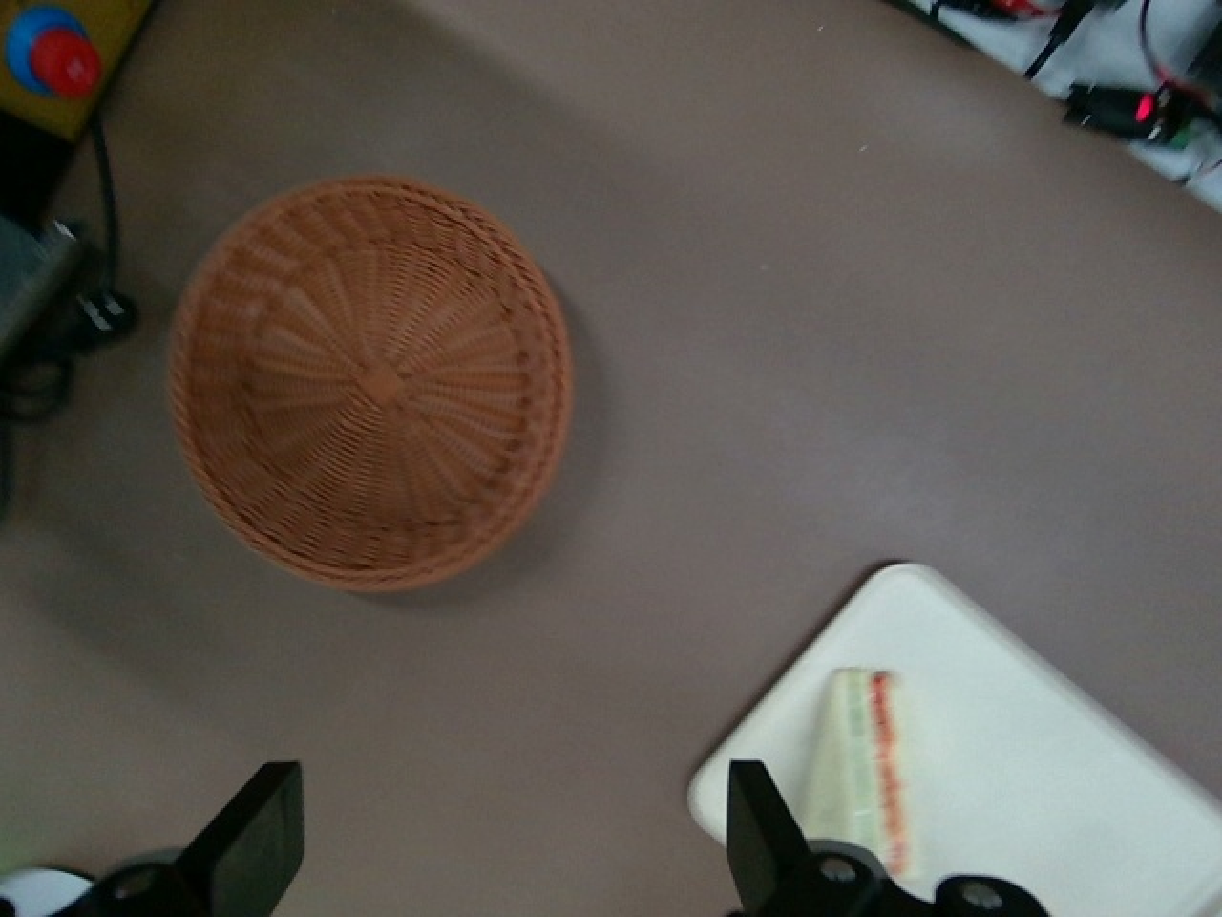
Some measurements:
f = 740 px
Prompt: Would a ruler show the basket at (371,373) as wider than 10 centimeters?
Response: Yes

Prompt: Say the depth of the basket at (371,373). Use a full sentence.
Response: Relative to the camera, the basket at (371,373) sits at a depth of 0.56 meters.

